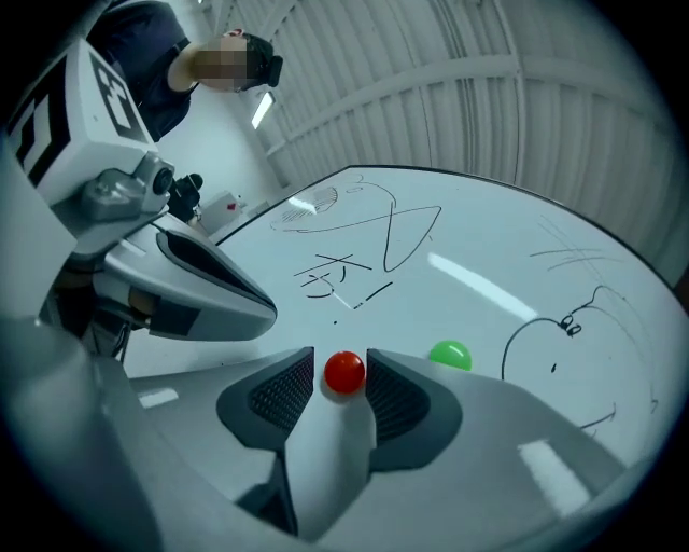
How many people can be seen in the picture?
There is one person in view.

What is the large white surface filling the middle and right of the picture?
It is a whiteboard with black marker drawings on it.

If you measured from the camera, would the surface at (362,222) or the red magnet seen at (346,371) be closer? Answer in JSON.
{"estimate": "red magnet seen at (346,371)"}

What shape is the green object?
The green object is round.

